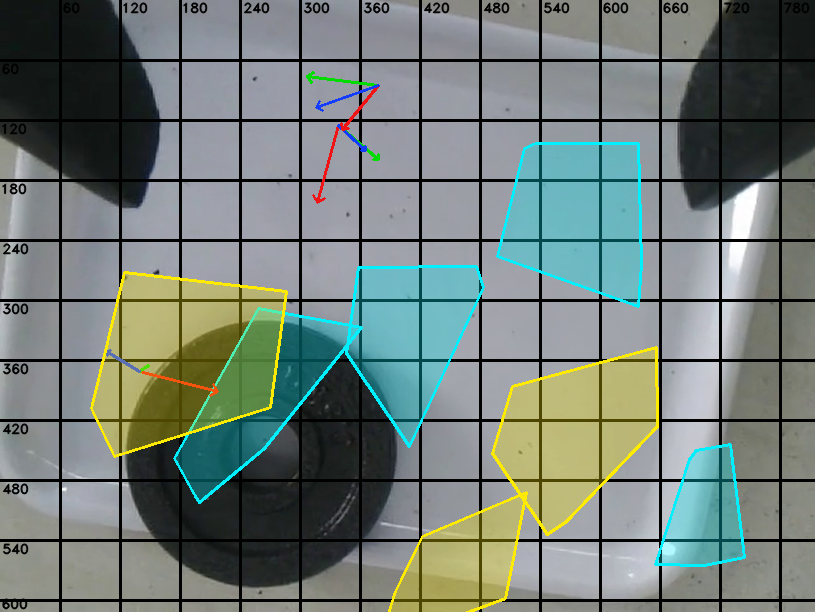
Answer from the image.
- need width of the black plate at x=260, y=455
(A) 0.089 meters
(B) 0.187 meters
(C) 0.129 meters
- (A) 0.089 meters
